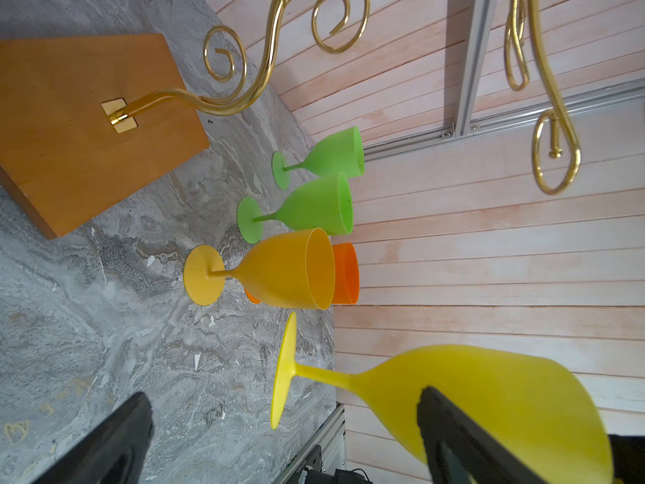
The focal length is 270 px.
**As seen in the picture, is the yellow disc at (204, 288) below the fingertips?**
no

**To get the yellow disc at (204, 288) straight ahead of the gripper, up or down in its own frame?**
down

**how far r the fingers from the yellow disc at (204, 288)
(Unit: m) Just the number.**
0.274

